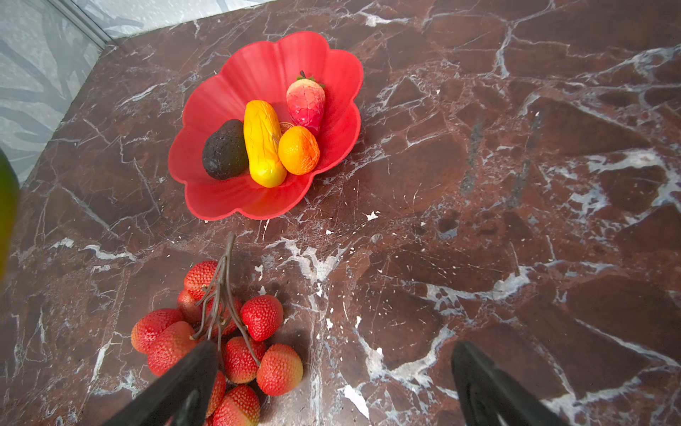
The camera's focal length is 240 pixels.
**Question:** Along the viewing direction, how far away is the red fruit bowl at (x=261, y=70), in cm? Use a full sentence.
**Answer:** The red fruit bowl at (x=261, y=70) is at a depth of 34.2 cm.

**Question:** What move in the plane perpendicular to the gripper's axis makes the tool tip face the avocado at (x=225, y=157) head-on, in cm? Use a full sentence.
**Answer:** The gripper is lined up with the avocado at (x=225, y=157) once it moves 12.1 cm to the left and 1.6 cm up.

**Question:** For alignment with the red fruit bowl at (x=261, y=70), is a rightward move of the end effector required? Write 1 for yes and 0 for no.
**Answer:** 0

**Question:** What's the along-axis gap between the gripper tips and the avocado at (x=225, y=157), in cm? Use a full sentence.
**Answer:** Looking down the gripper's axis, the fingertips are behind the avocado at (x=225, y=157) by 21.9 cm.

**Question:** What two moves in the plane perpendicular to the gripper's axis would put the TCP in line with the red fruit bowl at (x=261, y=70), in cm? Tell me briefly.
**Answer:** It's 9.6 cm to the left and 10.5 cm up.

